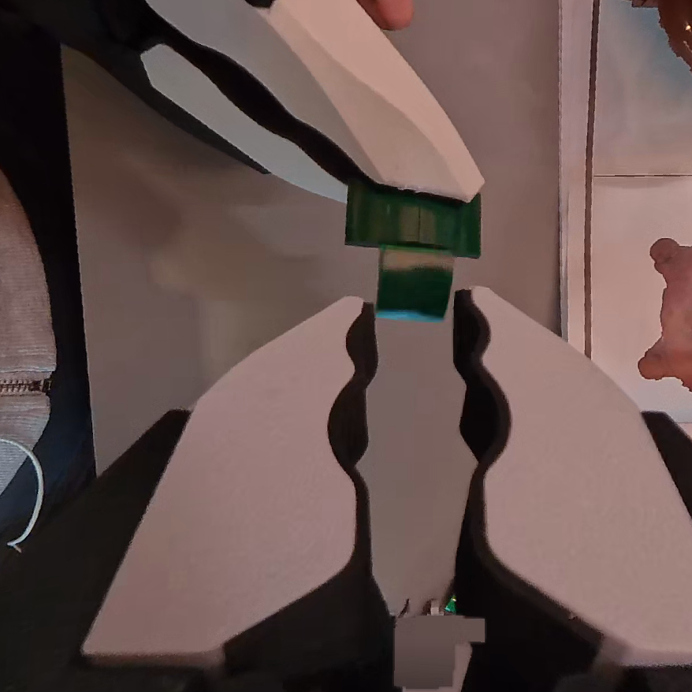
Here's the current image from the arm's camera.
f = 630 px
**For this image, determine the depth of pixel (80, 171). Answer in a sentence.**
The camera is 25.0 cm from pixel (80, 171).

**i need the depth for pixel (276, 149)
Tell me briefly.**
Roughly 16.0 cm.

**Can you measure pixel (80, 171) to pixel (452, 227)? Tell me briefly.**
Straight line: 16.6 cm.

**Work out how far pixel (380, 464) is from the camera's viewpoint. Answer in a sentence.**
Its depth is about 25.1 cm.

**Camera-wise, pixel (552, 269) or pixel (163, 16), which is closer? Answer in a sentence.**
Pixel (163, 16) is nearer.

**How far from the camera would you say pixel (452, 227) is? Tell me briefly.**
Around 14.1 cm.

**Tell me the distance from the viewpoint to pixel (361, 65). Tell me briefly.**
12.3 cm.

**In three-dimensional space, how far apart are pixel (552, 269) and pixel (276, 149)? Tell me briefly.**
Roughly 11.7 cm.

